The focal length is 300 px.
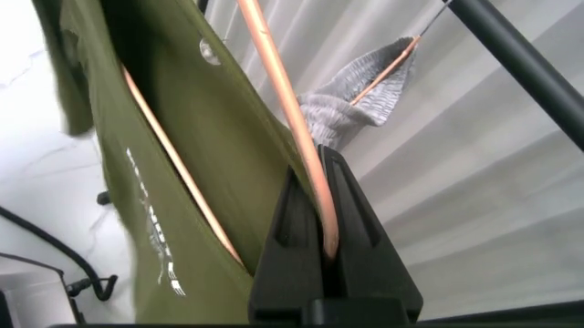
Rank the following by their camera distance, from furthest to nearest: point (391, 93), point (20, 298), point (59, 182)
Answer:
point (59, 182) > point (20, 298) > point (391, 93)

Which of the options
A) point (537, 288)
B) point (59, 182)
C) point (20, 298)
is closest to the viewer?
point (20, 298)

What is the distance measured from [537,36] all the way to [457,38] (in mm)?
180

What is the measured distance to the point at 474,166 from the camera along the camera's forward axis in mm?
856

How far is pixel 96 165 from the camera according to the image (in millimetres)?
1121

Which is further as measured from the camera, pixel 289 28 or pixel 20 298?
pixel 289 28

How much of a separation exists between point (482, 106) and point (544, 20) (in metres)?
0.226

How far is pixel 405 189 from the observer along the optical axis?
105.0cm

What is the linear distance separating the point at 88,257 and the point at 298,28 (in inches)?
45.05

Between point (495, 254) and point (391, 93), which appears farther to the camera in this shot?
point (495, 254)

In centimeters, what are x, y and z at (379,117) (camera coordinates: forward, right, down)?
(38.1, 11.4, -5.9)

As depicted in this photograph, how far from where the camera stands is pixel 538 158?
2.451 ft

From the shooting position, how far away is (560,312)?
0.302 meters

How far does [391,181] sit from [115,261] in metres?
1.016

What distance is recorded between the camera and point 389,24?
0.953 meters

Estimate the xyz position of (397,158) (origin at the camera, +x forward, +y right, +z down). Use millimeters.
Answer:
(1058, 382, -15)

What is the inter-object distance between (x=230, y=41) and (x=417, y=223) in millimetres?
1300

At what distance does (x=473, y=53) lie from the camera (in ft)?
2.605

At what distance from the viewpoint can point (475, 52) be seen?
787mm

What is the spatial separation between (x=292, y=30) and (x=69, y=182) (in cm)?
103.8

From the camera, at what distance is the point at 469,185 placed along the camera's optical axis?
0.882 m

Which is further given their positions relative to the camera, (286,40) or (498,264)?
(286,40)

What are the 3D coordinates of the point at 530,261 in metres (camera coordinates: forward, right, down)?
(0.833, 0.686, 0.284)
